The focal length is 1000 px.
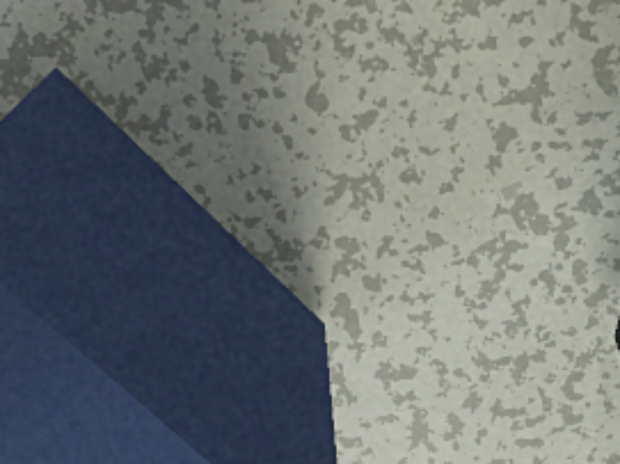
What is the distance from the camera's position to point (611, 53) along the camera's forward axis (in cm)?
8.9

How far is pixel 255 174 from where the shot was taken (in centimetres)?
9.2

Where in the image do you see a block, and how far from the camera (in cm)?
(14, 403), 6.1 cm

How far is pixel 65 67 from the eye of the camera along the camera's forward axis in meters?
0.088

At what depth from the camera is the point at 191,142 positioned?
91 mm

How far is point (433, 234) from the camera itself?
0.311ft

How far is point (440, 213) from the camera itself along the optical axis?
0.094 metres

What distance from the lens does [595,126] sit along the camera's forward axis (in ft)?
0.300
